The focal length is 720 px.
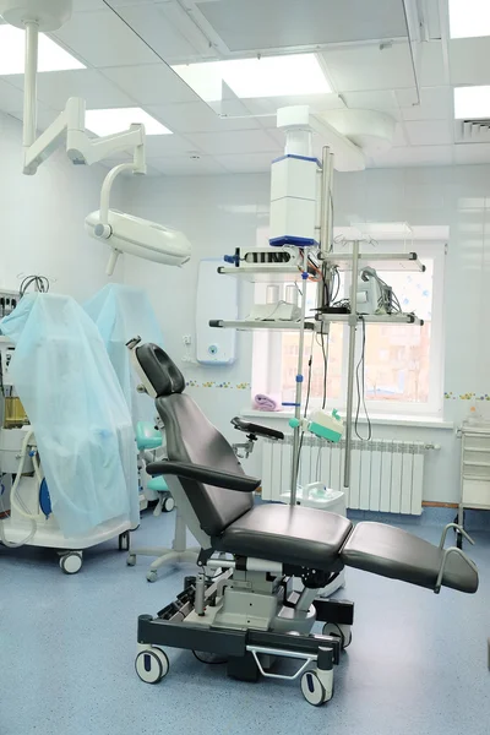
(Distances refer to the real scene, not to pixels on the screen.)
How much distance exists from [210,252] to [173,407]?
3044 millimetres

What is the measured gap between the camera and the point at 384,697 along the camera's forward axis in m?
2.47

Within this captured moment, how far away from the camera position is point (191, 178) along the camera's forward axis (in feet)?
18.6

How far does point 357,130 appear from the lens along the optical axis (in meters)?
3.74

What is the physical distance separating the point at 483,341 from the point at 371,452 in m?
1.10

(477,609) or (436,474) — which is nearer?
(477,609)

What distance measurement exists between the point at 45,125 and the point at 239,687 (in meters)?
3.66

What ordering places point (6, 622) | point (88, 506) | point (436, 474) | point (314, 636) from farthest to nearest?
1. point (436, 474)
2. point (88, 506)
3. point (6, 622)
4. point (314, 636)

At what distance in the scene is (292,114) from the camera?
3.06 m

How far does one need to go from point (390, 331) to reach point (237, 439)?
1438mm

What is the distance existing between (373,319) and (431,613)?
1398 mm

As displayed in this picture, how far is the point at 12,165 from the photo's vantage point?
4.41 m

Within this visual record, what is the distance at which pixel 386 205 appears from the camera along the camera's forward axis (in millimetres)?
5211

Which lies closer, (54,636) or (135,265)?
(54,636)

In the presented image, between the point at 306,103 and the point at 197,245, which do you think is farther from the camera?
the point at 197,245

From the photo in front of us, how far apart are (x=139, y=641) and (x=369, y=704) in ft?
2.71

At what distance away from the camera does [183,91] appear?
3875 millimetres

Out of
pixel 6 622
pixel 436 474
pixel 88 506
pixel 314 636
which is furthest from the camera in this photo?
pixel 436 474

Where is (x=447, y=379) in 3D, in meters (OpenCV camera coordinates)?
(1.43, 0.08, 5.05)

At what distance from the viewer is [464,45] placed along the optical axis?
10.5 ft

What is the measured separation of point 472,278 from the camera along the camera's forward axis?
5031 millimetres

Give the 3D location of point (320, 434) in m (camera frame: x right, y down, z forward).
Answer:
(0.33, 0.29, 3.10)

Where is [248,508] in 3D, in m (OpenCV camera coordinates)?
(0.01, 0.57, 2.87)
